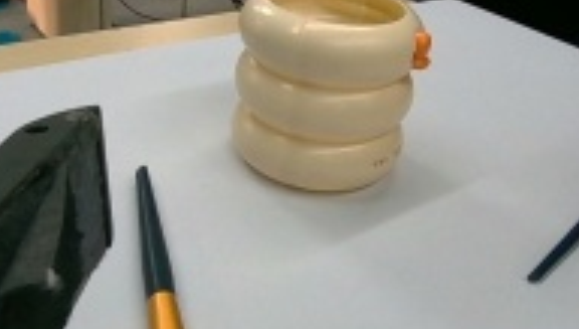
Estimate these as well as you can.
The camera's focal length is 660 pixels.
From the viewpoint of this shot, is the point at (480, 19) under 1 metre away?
Yes.
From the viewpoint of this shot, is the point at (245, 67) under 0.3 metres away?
No.
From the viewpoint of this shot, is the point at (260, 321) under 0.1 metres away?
No.
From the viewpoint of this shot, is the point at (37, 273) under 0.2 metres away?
Yes.
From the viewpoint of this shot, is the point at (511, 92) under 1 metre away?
Yes.
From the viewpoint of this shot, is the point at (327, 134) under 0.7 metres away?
Yes.
